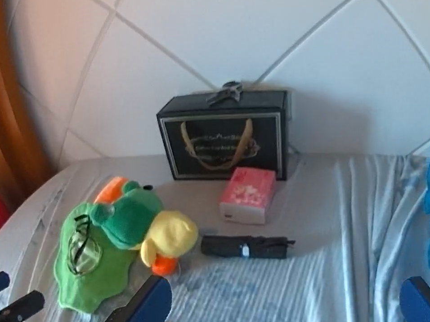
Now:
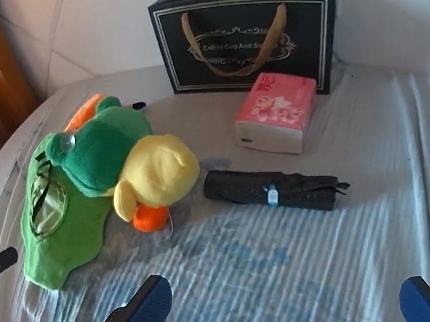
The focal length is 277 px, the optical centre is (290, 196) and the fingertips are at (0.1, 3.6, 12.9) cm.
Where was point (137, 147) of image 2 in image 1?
[158, 218]
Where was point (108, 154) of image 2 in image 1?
[138, 220]
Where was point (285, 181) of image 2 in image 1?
[253, 241]
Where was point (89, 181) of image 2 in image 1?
[124, 237]
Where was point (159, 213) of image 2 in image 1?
[171, 262]
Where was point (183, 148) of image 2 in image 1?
[188, 219]
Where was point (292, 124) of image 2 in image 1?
[257, 204]
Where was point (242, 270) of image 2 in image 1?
[226, 297]
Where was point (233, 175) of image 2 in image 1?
[220, 239]
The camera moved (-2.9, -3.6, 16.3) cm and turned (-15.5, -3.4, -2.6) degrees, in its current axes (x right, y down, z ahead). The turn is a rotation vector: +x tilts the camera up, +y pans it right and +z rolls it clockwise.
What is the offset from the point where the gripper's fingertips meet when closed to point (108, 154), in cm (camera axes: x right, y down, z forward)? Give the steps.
In image 1: (138, 220)
Lens distortion: too large to triangulate
Estimated depth ≈ 24.7 cm
Right of the camera ≈ -19.4 cm
Down from the camera ≈ -4.5 cm
Offset = (right, down, depth) − fingertips = (-19.4, -4.5, 24.7) − (0.1, 3.6, 12.9) = (-19.5, -8.1, 11.8) cm
If I closed now, would that point be between the fingertips? no
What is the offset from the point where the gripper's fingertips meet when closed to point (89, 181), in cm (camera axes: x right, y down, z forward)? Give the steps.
In image 1: (124, 237)
Lens distortion: too large to triangulate
Estimated depth ≈ 24.2 cm
Right of the camera ≈ -21.7 cm
Down from the camera ≈ -1.6 cm
Offset = (right, down, depth) − fingertips = (-21.7, -1.6, 24.2) − (0.1, 3.6, 12.9) = (-21.8, -5.2, 11.3) cm
If I closed now, would that point be between the fingertips? no
